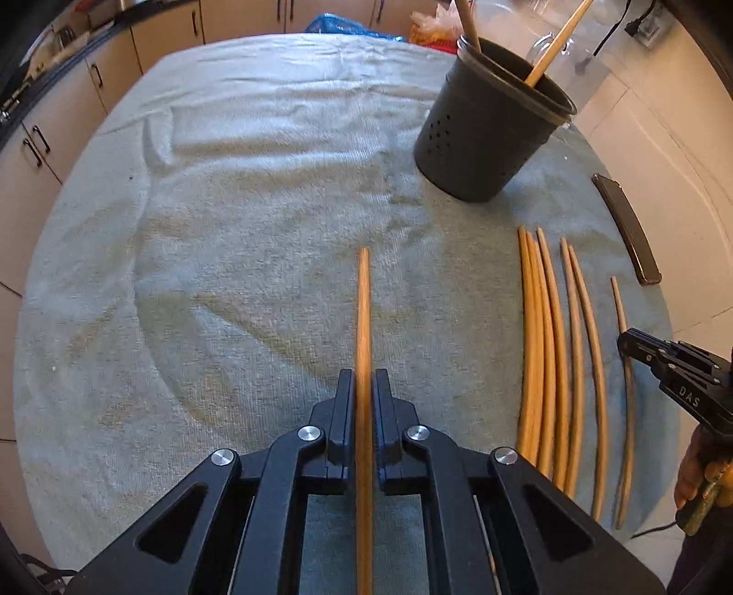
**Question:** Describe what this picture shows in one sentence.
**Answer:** A black gripper is over a table covered with a grey-blue cloth, with thin wooden sticks laid out on the right, a dark holder with more sticks in it, and a second gripper at the right edge.

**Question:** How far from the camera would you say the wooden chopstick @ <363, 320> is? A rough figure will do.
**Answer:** 137 millimetres.

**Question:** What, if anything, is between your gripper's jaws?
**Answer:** A thin wooden stick that looks like a chopstick.

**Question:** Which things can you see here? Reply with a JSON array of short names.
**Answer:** ["wooden sticks", "dark holder", "grey-blue cloth", "dark flat rectangular object", "second black gripper", "hand", "cabinets", "blue plastic bag"]

